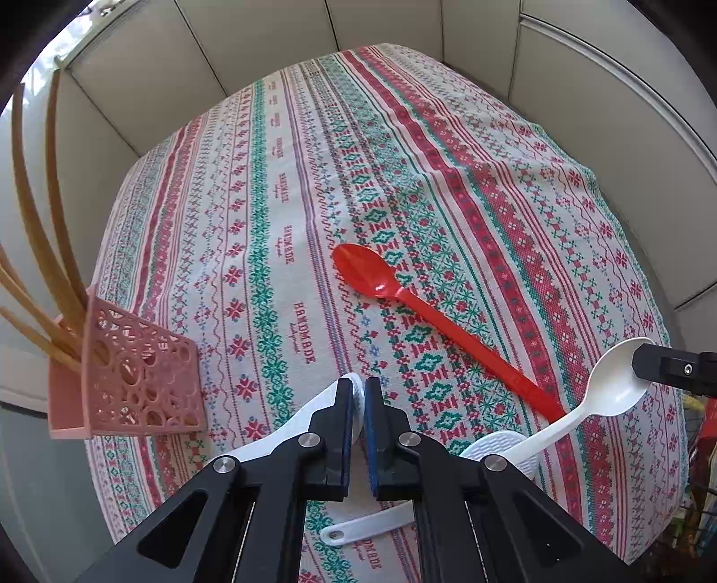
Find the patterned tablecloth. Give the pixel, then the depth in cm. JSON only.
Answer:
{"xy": [277, 189], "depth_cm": 22.4}

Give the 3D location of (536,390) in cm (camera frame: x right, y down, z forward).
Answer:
(10.5, 4.5, 13.6)

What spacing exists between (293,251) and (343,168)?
0.097m

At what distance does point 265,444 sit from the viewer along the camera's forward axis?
123 mm

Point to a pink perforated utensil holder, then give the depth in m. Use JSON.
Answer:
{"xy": [134, 381], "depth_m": 0.110}

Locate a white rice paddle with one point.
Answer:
(291, 424)

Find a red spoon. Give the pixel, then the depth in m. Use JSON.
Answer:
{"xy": [430, 314], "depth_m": 0.155}

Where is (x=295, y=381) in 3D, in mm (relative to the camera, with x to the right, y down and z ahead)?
(-39, 41, 162)

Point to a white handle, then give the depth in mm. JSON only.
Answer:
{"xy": [368, 529], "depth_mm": 127}

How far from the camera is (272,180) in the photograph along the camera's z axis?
230 mm

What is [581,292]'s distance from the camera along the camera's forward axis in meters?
0.150

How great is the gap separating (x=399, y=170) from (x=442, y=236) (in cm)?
7.8

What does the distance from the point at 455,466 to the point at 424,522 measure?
24 millimetres

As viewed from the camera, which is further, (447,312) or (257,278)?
(257,278)

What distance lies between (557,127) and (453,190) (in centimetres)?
65.6

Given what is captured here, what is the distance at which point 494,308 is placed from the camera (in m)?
0.158

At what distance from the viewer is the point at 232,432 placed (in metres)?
0.157

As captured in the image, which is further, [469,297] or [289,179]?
[289,179]

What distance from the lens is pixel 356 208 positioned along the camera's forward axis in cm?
19.0

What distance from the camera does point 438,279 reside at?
0.555 feet

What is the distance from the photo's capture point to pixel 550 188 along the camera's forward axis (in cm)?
17.7

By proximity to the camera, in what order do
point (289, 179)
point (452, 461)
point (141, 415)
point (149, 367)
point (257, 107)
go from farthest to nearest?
point (257, 107) > point (289, 179) > point (149, 367) > point (141, 415) > point (452, 461)
